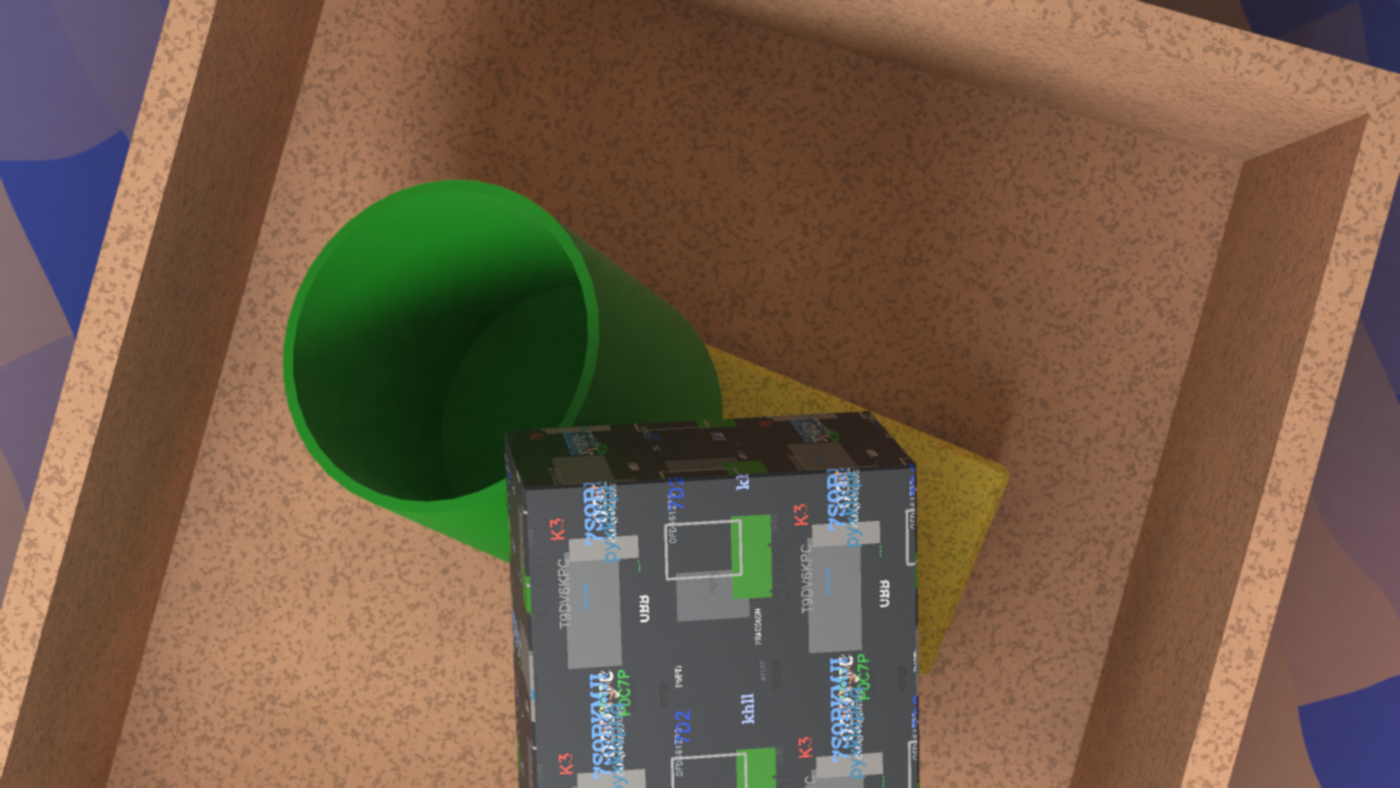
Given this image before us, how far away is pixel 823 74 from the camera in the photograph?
2.944ft

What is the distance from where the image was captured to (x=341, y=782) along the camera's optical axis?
89.8 centimetres

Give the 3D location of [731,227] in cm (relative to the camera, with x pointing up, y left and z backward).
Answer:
(5.0, -0.9, -89.7)

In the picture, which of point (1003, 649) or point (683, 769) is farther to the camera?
point (1003, 649)

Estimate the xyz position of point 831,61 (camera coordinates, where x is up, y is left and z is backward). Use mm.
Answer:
(100, -39, -897)

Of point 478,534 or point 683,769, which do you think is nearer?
point 683,769

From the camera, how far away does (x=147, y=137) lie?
2.395 feet

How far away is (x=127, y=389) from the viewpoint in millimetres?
755

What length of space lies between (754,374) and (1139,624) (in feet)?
0.431

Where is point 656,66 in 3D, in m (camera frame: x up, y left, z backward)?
(0.098, 0.013, -0.897)

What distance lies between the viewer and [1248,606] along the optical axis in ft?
2.399

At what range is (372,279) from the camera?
2.673 ft

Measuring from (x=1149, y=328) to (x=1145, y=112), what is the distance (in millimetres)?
79

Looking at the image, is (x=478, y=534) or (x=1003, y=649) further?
(x=1003, y=649)

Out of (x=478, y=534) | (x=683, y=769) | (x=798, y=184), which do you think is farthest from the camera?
(x=798, y=184)

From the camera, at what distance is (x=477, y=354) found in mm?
881

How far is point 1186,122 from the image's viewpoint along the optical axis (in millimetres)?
844

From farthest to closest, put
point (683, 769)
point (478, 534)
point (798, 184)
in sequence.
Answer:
point (798, 184), point (478, 534), point (683, 769)

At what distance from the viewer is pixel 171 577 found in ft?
2.945

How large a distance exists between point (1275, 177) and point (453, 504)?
251 millimetres

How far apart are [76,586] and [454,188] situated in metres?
0.141

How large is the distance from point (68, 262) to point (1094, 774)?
340mm

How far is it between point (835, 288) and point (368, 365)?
15.0 cm
